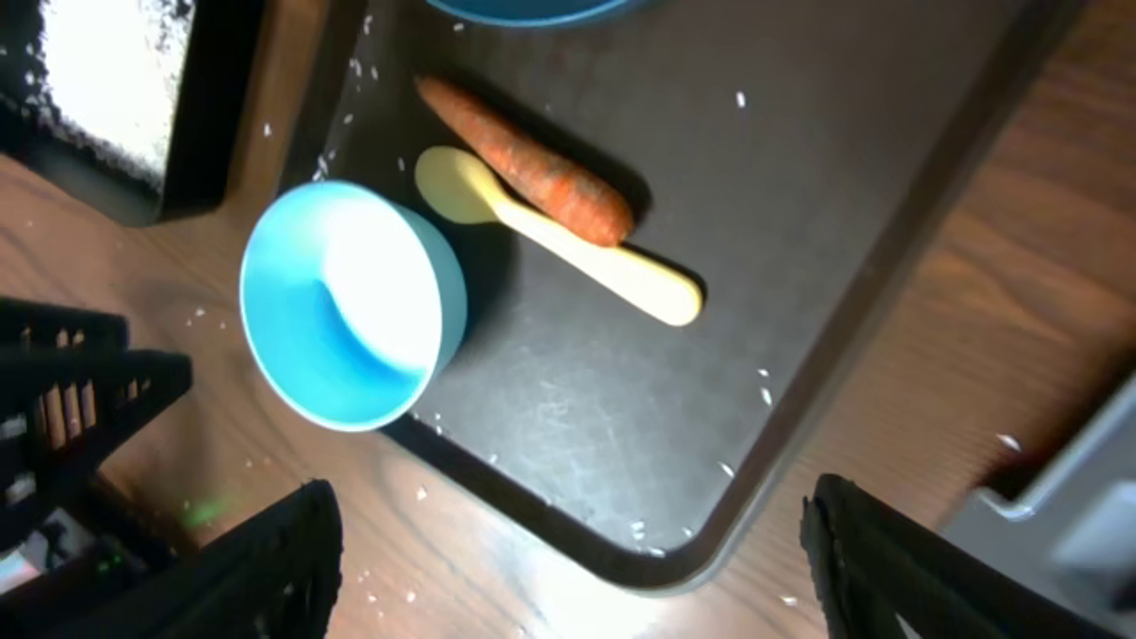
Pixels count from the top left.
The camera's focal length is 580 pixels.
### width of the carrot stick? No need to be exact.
Approx. 0.02 metres.

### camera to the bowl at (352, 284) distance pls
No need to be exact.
Approx. 0.32 metres.

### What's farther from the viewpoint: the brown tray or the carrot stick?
The brown tray.

